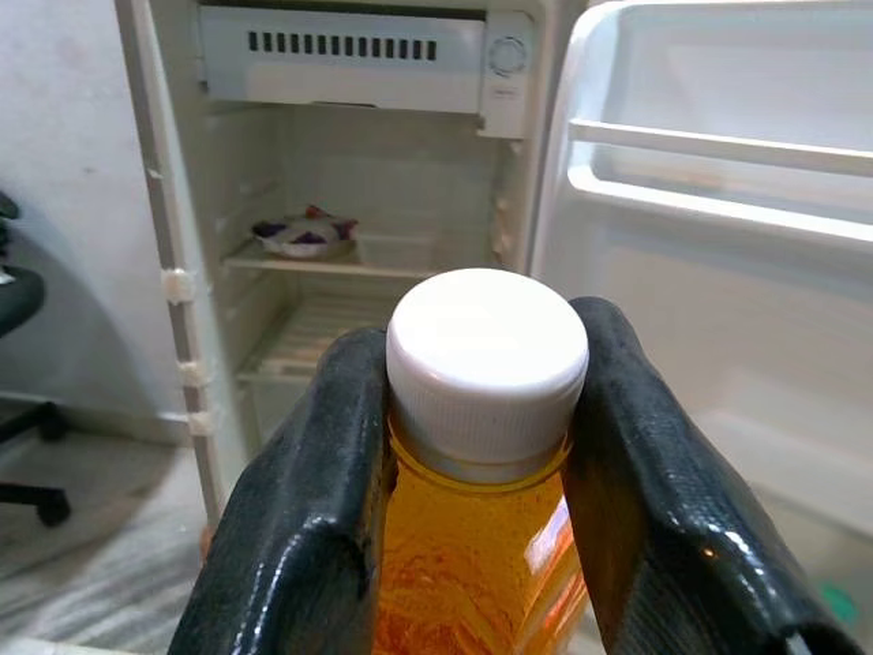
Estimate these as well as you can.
[request] Is the white ribbed cap more than 5.9 cm in width? True or false?
[reply] false
